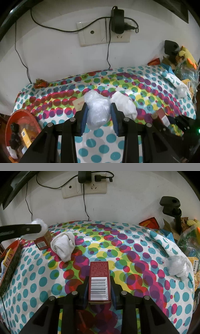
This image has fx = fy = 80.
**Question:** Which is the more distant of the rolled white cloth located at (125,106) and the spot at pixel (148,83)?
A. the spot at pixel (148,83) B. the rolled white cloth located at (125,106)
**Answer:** A.

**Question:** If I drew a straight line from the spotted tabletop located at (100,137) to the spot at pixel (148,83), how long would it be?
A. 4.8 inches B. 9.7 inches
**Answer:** B.

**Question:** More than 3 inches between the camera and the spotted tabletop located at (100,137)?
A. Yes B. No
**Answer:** A.

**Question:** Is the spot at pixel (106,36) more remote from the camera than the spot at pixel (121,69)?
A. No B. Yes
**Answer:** A.

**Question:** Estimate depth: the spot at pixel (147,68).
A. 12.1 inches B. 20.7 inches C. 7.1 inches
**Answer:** A.

